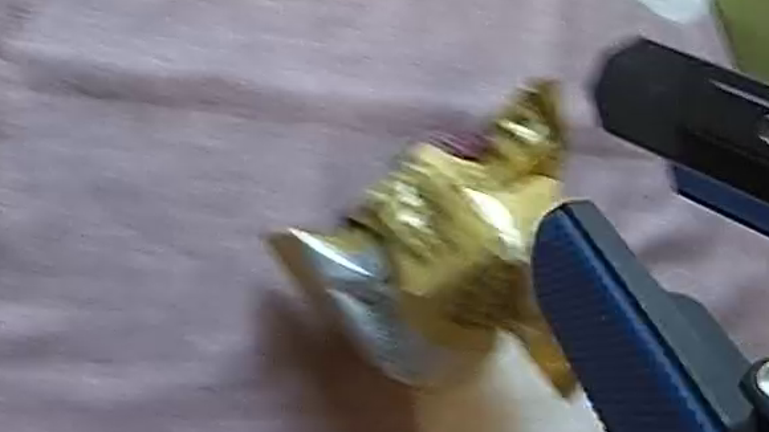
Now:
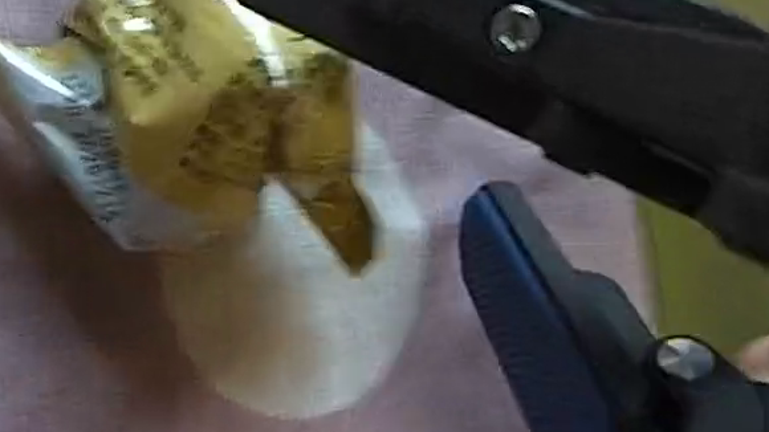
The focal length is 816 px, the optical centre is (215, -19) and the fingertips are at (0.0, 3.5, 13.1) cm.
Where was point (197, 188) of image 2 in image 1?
[459, 334]
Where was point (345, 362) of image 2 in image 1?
out of view
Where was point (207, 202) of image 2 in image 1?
[465, 344]
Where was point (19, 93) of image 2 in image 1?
[320, 271]
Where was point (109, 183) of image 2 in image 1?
[390, 336]
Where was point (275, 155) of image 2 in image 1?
[511, 307]
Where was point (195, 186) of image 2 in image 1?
[458, 332]
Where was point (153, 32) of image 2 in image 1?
[425, 223]
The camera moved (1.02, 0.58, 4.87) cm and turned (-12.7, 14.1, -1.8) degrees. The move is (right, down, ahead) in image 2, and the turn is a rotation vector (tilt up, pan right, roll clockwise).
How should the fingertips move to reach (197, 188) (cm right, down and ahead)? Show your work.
In image 1: (459, 334)
Lens distortion: too large to triangulate
Estimated depth ~ 11.6 cm
Right of the camera = (x - centre x) * depth / focal length = (197 - 215) * 11.6 / 816 = -0.3 cm
Down from the camera = (y - centre y) * depth / focal length = (188 - (-19)) * 11.6 / 816 = 2.9 cm
From the fingertips = (right, down, depth) - fingertips = (-0.3, 2.9, 11.6) - (0.0, 3.5, 13.1) = (-0.3, -0.6, -1.5) cm
Between the fingers? yes
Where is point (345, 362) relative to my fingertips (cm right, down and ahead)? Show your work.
In image 1: out of view, so can't triangulate
Estimated depth ~ 16.1 cm
Right of the camera ~ 2.8 cm
Down from the camera ~ 8.2 cm
From the fingertips = (right, down, depth) - fingertips = (2.8, 8.2, 16.1) - (0.0, 3.5, 13.1) = (2.8, 4.7, 3.0) cm
Between the fingers? no
